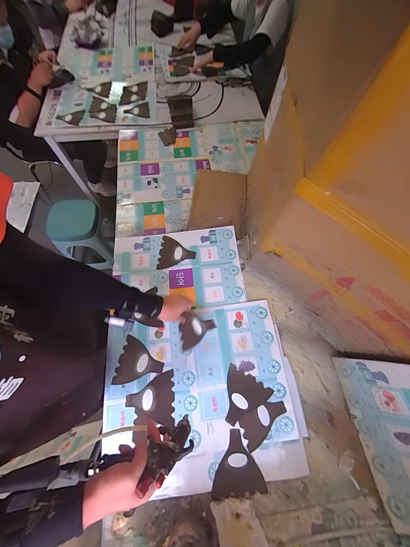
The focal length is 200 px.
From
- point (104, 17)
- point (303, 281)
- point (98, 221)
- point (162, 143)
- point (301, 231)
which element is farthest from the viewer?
point (104, 17)

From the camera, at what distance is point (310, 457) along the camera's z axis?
50.6cm

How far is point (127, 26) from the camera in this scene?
4.222ft

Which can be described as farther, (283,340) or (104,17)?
(104,17)

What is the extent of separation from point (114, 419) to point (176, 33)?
2.097m

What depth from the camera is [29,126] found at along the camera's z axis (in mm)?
1102

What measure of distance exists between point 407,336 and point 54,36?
2.492m

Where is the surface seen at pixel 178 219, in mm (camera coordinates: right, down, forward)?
(-109, -218, 796)

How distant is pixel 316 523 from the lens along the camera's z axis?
463mm

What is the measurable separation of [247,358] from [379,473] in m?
0.403

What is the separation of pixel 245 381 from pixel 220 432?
14.5 cm

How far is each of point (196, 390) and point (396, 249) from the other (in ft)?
1.827

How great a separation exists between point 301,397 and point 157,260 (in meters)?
0.624

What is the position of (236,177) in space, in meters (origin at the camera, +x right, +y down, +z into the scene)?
(0.142, -0.426, 0.874)

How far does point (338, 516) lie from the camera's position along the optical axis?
47.1cm

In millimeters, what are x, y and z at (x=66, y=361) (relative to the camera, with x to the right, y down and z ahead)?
(-237, 149, 333)

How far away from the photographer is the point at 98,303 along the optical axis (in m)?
0.441

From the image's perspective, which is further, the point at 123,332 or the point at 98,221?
the point at 98,221

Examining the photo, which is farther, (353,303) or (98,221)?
(98,221)

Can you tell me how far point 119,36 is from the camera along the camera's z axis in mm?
1306

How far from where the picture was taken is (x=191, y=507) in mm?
465

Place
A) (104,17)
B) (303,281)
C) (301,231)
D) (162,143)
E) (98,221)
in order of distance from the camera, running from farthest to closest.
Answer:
(104,17)
(98,221)
(162,143)
(303,281)
(301,231)

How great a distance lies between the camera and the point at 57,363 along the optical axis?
0.317 metres
